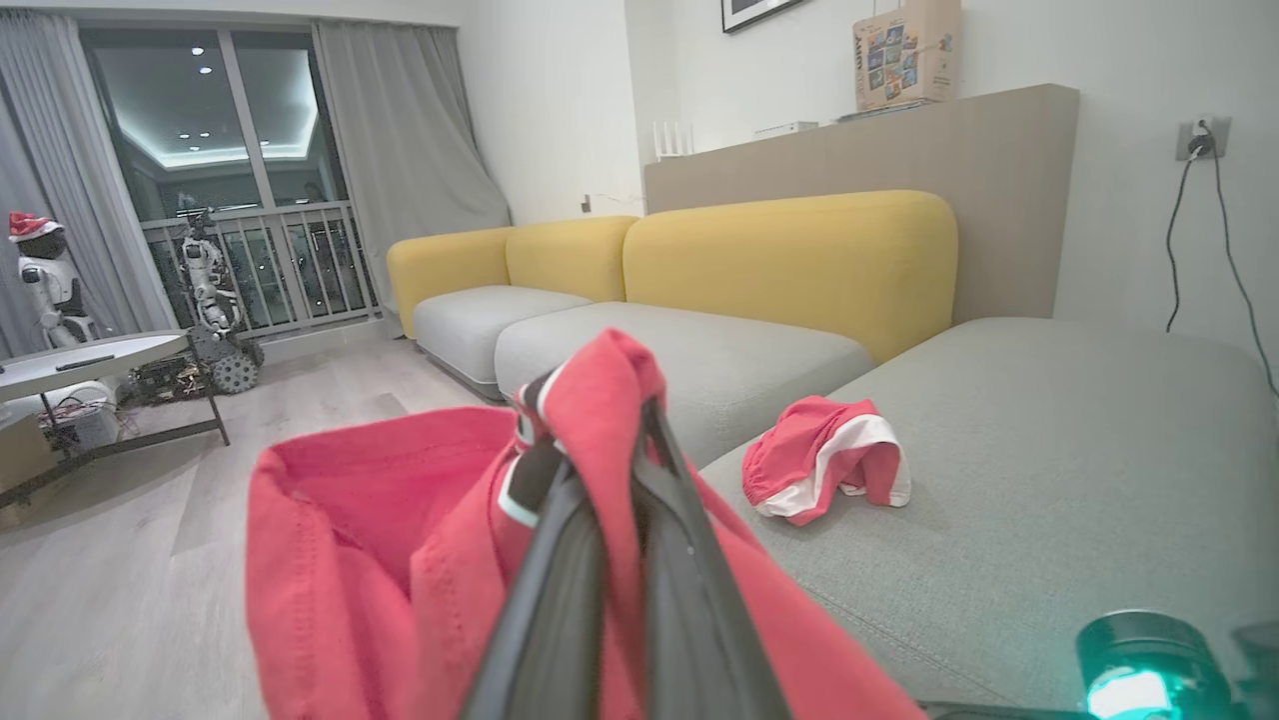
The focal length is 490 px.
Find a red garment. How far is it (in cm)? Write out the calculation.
Pixel: (827, 448)
Edge pixels: (743, 473), (897, 443)
Size in pixels = sqrt((897 - 743)**2 + (473 - 443)**2) = 157 px
Actual size ~ 16.8 cm
Distance from the camera = focal length * actual size / size in pixels = 490 * 16.8 / 157 = 52.4 cm
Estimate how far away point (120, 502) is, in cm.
150.3
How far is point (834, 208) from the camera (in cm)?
126.9
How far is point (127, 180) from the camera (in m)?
2.82
